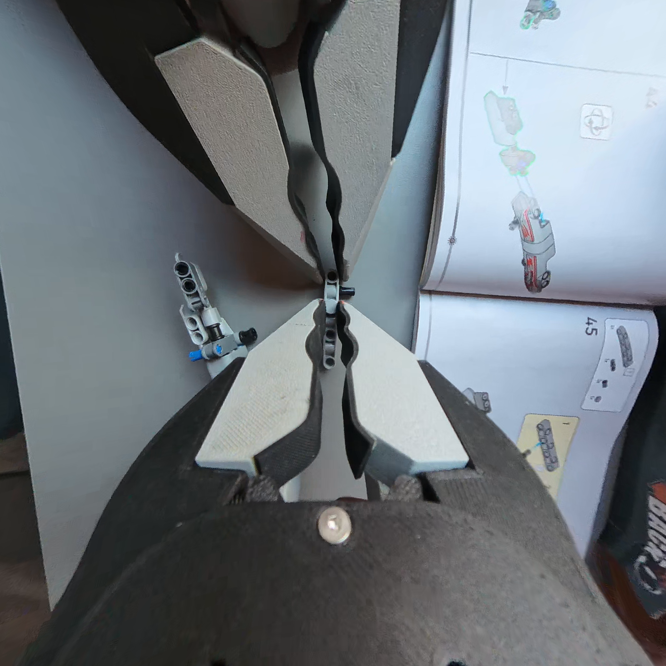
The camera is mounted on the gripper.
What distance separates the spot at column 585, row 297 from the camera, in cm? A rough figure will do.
15 cm
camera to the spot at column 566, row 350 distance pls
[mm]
153 mm
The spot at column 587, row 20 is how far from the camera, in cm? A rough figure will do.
13 cm
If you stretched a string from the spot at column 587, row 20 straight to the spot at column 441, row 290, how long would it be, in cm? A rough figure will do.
14 cm
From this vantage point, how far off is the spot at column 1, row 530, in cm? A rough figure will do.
28 cm
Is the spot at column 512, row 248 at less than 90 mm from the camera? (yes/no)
no
